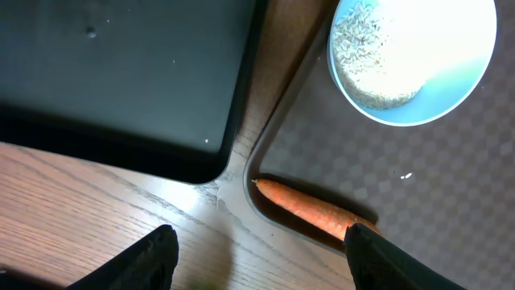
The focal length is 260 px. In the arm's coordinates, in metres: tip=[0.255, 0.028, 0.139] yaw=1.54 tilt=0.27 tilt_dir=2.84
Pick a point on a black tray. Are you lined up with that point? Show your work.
Black tray: pixel (124, 97)
Spot straight below the gripper: (246, 149)
Error right in the image ≈ -0.105 m
Error up in the image ≈ 0.047 m
Image right, in the arm's axes = (cos(yaw), sin(yaw)) = (cos(1.54), sin(1.54)) = (0.031, 1.000)
Image up, in the arm's axes = (-sin(yaw), cos(yaw)) = (-1.000, 0.031)
Move = error right * image right + error up * image up = -0.105 * (0.031, 1.000) + 0.047 * (-1.000, 0.031) = (-0.050, -0.104) m
Goal = tip + move = (0.255, 0.028) + (-0.050, -0.104) = (0.205, -0.076) m
Distance to move = sqrt((-0.050)^2 + (-0.104)^2) = 0.115 m
Lined up (within 0.02 m)? 0.115 >= 0.02, so no
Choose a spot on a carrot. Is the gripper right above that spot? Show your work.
Carrot: pixel (317, 212)
Spot straight below the gripper: (246, 149)
Error right in the image ≈ 0.063 m
Error up in the image ≈ -0.052 m
Image right, in the arm's axes = (cos(yaw), sin(yaw)) = (cos(1.54), sin(1.54)) = (0.031, 1.000)
Image up, in the arm's axes = (-sin(yaw), cos(yaw)) = (-1.000, 0.031)
Move = error right * image right + error up * image up = 0.063 * (0.031, 1.000) + (-0.052) * (-1.000, 0.031) = (0.054, 0.061) m
Goal = tip + move = (0.255, 0.028) + (0.054, 0.061) = (0.309, 0.089) m
Distance to move = sqrt(0.054^2 + 0.061^2) = 0.081 m
Lined up (within 0.02 m)? 0.081 >= 0.02, so no
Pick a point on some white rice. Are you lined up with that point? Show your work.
White rice: pixel (381, 80)
Spot straight below the gripper: (246, 149)
Error right in the image ≈ 0.110 m
Error up in the image ≈ 0.063 m
Image right, in the arm's axes = (cos(yaw), sin(yaw)) = (cos(1.54), sin(1.54)) = (0.031, 1.000)
Image up, in the arm's axes = (-sin(yaw), cos(yaw)) = (-1.000, 0.031)
Move = error right * image right + error up * image up = 0.110 * (0.031, 1.000) + 0.063 * (-1.000, 0.031) = (-0.060, 0.112) m
Goal = tip + move = (0.255, 0.028) + (-0.060, 0.112) = (0.195, 0.140) m
Distance to move = sqrt((-0.060)^2 + 0.112^2) = 0.127 m
Lined up (within 0.02 m)? 0.127 >= 0.02, so no
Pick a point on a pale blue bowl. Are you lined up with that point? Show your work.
Pale blue bowl: pixel (456, 22)
Spot straight below the gripper: (246, 149)
Error right in the image ≈ 0.161 m
Error up in the image ≈ 0.107 m
Image right, in the arm's axes = (cos(yaw), sin(yaw)) = (cos(1.54), sin(1.54)) = (0.031, 1.000)
Image up, in the arm's axes = (-sin(yaw), cos(yaw)) = (-1.000, 0.031)
Move = error right * image right + error up * image up = 0.161 * (0.031, 1.000) + 0.107 * (-1.000, 0.031) = (-0.102, 0.164) m
Goal = tip + move = (0.255, 0.028) + (-0.102, 0.164) = (0.153, 0.192) m
Distance to move = sqrt((-0.102)^2 + 0.164^2) = 0.193 m
Lined up (within 0.02 m)? 0.193 >= 0.02, so no
